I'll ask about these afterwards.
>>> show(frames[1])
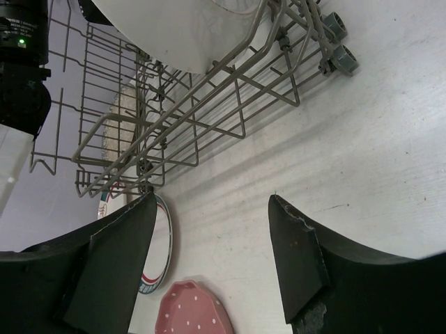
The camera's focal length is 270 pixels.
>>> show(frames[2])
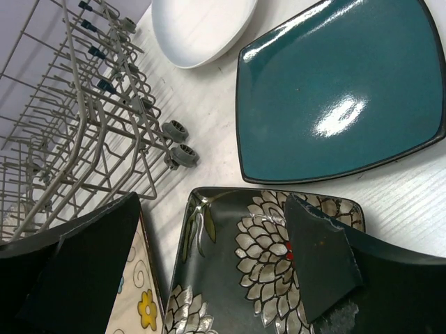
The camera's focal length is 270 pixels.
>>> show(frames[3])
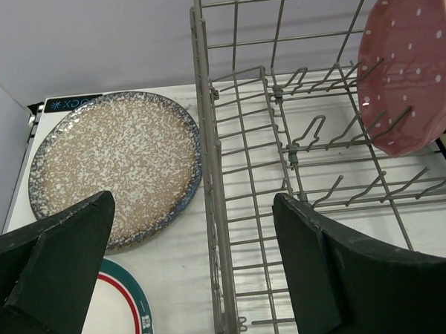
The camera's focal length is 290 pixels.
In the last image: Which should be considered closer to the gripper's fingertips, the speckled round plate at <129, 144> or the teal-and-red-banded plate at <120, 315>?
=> The teal-and-red-banded plate.
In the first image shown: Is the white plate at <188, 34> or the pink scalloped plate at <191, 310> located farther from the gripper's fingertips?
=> The pink scalloped plate.
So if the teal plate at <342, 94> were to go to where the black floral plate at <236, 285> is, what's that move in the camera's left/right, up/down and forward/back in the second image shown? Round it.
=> Left 0.09 m, down 0.18 m and forward 0.03 m.
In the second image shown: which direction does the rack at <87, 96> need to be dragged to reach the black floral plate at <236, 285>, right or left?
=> Right.
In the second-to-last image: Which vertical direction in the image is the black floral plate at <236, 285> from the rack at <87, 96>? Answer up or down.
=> Down.
